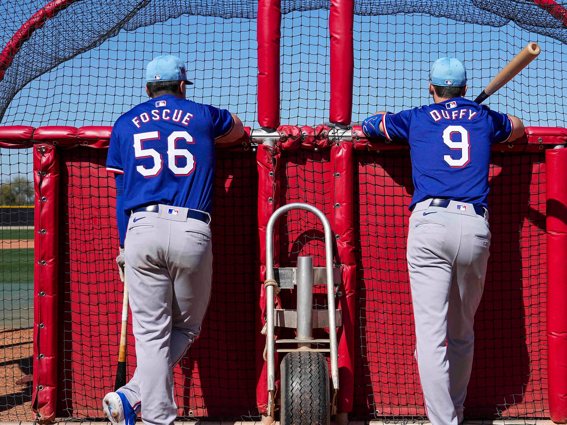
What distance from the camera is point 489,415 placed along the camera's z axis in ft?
12.6

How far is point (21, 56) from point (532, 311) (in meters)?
6.22

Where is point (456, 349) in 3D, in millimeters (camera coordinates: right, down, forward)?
(1043, 827, 3395)

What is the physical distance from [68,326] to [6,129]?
1369mm

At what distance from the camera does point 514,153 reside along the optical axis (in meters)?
3.79

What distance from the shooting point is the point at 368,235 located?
3.87 m

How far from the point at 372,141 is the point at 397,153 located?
0.22 metres

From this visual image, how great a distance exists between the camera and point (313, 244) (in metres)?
3.83

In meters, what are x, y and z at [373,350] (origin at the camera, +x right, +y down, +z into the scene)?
(0.62, 0.94, 3.87)

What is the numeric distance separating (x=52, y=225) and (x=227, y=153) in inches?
48.9

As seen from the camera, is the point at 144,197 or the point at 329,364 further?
the point at 329,364

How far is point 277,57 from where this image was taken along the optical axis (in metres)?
3.72

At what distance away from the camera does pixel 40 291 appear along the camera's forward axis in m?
3.83

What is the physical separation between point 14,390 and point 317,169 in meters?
3.14

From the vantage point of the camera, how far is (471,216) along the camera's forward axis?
10.4 ft

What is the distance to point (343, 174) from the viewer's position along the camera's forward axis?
145 inches

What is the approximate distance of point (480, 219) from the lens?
3.20 m

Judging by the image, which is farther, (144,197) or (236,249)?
(236,249)

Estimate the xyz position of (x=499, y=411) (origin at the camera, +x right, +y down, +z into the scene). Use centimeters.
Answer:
(147, 135, 382)

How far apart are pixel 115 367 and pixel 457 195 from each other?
8.38 feet
